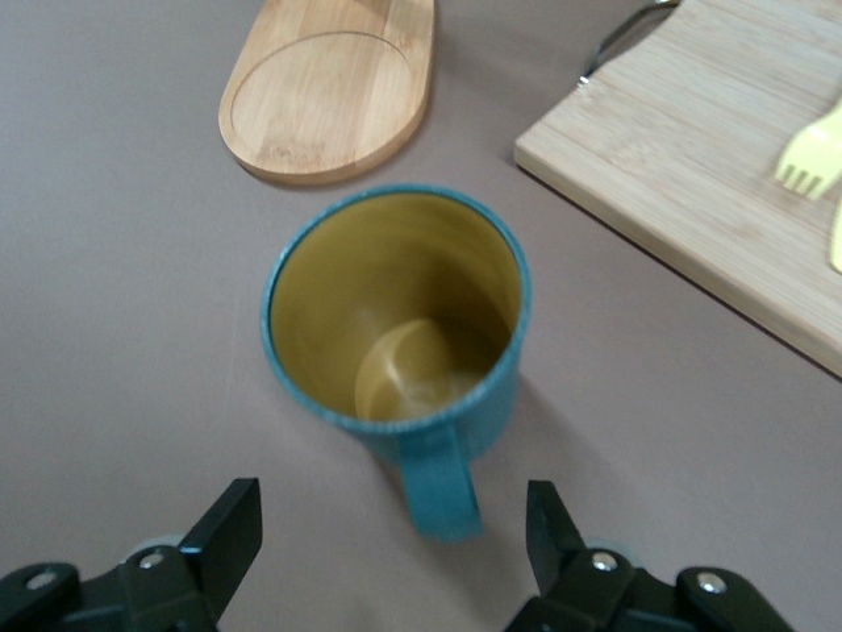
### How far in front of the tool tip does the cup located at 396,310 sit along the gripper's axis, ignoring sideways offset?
approx. 7 cm

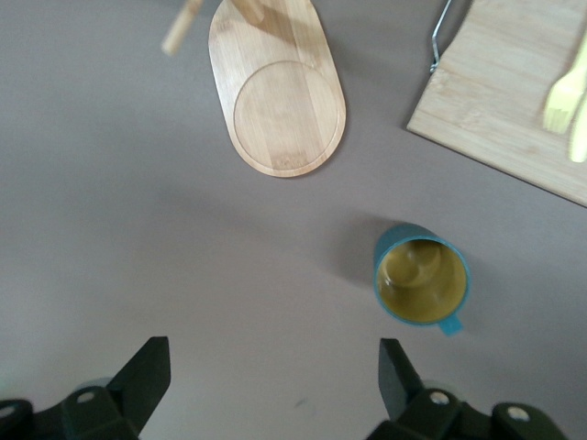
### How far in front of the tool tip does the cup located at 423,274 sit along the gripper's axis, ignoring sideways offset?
approx. 23 cm

